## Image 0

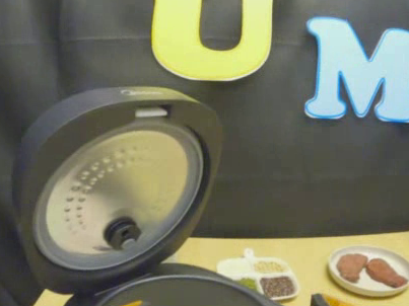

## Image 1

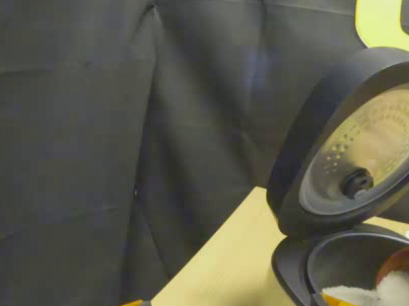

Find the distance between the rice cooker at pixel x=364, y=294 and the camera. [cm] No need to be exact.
41 centimeters

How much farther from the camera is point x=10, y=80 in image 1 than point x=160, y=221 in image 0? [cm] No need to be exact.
17 centimeters

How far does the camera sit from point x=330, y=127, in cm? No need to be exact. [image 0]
84 centimeters

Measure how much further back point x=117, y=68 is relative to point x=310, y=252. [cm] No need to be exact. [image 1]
45 centimeters

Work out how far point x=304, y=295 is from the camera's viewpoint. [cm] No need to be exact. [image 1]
30 centimeters

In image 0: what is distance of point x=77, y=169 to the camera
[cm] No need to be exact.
29 centimeters

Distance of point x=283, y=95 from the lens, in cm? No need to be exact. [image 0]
82 centimeters

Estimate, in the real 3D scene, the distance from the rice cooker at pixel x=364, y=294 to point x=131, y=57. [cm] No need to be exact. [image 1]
83 centimeters

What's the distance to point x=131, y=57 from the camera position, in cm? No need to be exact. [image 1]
84 centimeters

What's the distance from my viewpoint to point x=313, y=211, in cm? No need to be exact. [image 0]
88 centimeters

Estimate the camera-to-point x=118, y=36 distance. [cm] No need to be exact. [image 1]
79 centimeters

